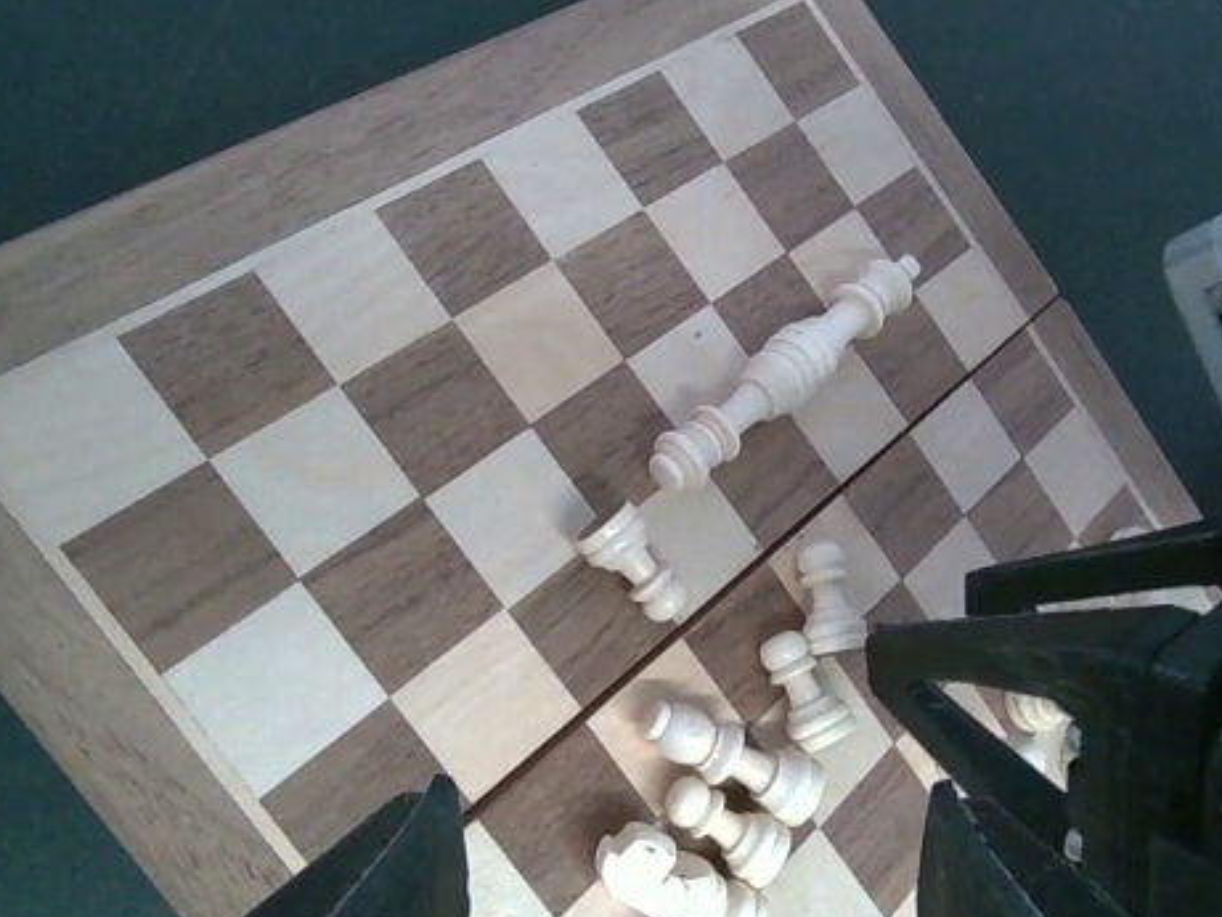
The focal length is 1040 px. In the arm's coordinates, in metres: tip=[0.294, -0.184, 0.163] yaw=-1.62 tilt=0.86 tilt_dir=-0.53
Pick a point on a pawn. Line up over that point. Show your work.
Pawn: pixel (754, 841)
Where the gripper would land: (391, 820)
Error right in the image ≈ 0.075 m
Error up in the image ≈ -0.003 m
Image right, in the arm's axes = (cos(yaw), sin(yaw)) = (cos(-1.62), sin(-1.62)) = (-0.049, -0.999)
Image up, in the arm's axes = (-sin(yaw), cos(yaw)) = (0.999, -0.049)
Move = error right × image right + error up × image up = 0.075 × (-0.049, -0.999) + (-0.003) × (0.999, -0.049) = (-0.007, -0.075) m
Target = tip + move = (0.294, -0.184) + (-0.007, -0.075) = (0.287, -0.259) m
Distance to move = √((-0.007)² + (-0.075)²) = 0.075 m
Lined up already (within 0.02 m)? 0.075 ≥ 0.02, so no
